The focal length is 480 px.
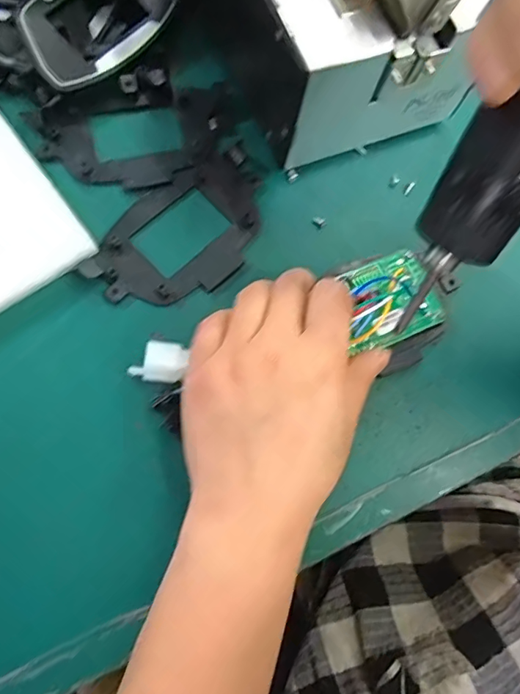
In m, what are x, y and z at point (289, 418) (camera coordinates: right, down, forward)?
(0.013, 0.031, 0.207)

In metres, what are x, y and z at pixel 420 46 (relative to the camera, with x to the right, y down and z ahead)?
(0.081, -0.152, 0.252)

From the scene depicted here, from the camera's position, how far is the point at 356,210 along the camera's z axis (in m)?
0.309

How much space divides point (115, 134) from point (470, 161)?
21.9 centimetres

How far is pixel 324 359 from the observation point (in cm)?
21.2

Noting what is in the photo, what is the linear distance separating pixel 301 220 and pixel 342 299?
0.299ft

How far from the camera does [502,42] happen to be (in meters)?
0.141

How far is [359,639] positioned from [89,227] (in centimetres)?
31.6

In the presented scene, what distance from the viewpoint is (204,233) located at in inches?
11.37

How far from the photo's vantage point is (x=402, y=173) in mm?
313

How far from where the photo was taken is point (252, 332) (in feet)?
0.731

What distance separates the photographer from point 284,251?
0.289 m

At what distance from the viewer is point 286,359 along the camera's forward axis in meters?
0.212

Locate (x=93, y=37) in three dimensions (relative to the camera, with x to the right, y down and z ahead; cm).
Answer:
(-10.3, -19.0, 30.3)

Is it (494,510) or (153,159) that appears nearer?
(153,159)

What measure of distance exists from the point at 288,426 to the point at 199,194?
0.529 feet

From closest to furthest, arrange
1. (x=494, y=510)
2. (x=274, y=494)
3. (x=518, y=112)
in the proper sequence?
(x=518, y=112)
(x=274, y=494)
(x=494, y=510)

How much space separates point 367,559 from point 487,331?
18.9cm

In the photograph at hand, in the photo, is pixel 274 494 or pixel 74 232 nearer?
pixel 274 494

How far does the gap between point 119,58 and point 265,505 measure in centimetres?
28.0

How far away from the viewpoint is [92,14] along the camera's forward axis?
30.4 centimetres

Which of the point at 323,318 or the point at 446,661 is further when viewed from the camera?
the point at 446,661

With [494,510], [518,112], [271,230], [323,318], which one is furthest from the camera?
[494,510]
